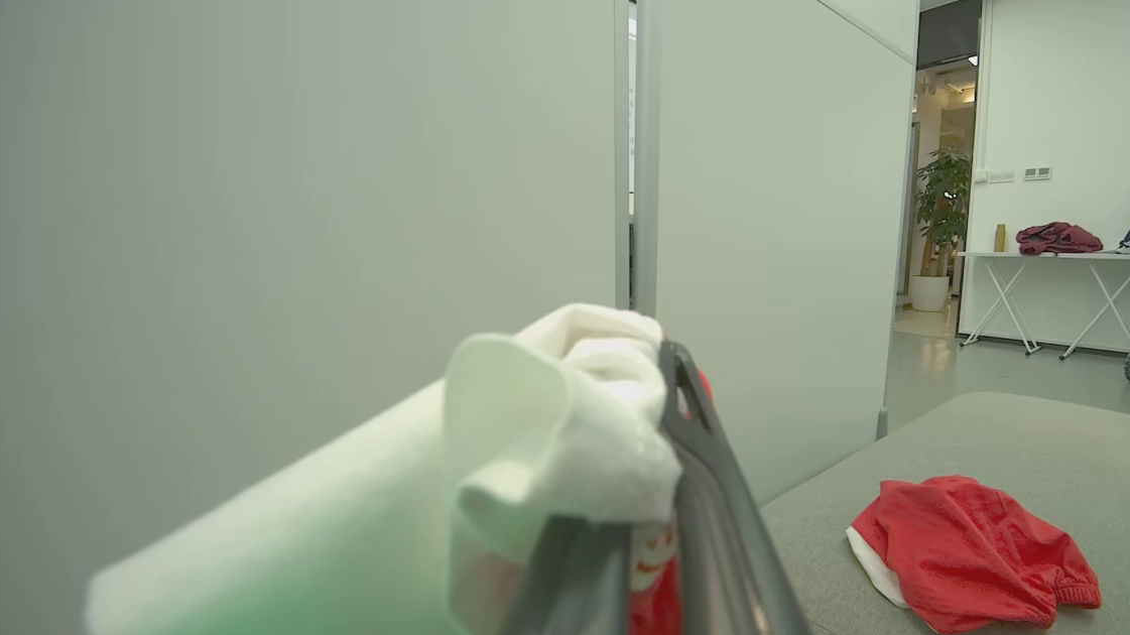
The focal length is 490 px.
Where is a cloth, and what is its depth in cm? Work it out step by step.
Location: (989, 566)
Edge pixels: (880, 559), (1076, 546)
Size in the image = √((1076 − 880)² + (559 − 546)²) = 196 px
Real size ≈ 18.6 cm
Depth = focal length × real size ÷ size in the image = 490 × 18.6 ÷ 196 = 46.5 cm
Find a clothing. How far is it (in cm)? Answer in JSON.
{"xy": [1056, 237], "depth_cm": 331.1}
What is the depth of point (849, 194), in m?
1.175
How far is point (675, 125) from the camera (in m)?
0.799
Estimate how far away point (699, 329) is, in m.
0.902
